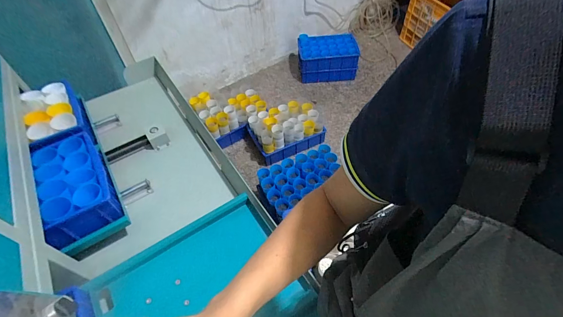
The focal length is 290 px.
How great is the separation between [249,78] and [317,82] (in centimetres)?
46.4

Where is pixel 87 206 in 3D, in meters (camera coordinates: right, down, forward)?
(-0.450, 0.111, 0.675)

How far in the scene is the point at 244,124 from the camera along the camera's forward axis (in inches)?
63.71

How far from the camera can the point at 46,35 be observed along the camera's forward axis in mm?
1167

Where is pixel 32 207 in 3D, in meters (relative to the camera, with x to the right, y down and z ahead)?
(-0.528, 0.105, 0.617)

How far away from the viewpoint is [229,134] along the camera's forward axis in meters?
1.613

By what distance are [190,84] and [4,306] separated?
156.9cm

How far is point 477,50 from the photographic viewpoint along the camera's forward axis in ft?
0.584

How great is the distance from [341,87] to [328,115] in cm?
29.2

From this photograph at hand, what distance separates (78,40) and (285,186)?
104.9cm

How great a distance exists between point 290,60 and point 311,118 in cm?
71.1

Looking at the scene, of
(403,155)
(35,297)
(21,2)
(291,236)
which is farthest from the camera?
(21,2)

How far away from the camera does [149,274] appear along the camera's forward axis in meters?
0.664

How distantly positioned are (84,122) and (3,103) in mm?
178

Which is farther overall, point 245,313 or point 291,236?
point 291,236

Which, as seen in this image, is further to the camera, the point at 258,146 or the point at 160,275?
the point at 258,146

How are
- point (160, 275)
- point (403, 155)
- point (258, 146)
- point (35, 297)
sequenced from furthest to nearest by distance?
point (258, 146) → point (160, 275) → point (35, 297) → point (403, 155)

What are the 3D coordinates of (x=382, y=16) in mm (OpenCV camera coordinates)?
(783, -1092, 2211)

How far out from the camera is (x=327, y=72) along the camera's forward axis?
187.6 cm

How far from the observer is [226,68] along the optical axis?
1.839 metres

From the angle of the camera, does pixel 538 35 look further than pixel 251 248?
No

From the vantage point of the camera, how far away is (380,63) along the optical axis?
6.718ft

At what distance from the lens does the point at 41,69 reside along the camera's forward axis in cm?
123.1
